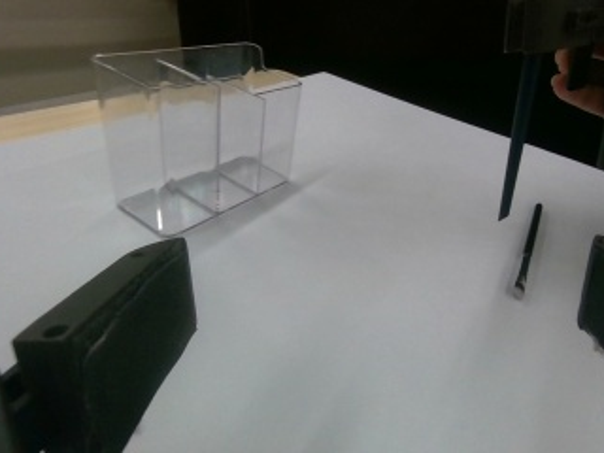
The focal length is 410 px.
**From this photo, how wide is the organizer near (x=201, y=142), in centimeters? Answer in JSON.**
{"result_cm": 13.3}

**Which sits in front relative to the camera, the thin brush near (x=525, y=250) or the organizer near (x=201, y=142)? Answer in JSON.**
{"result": "organizer"}

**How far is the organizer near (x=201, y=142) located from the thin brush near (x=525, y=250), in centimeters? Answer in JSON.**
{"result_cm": 25.6}

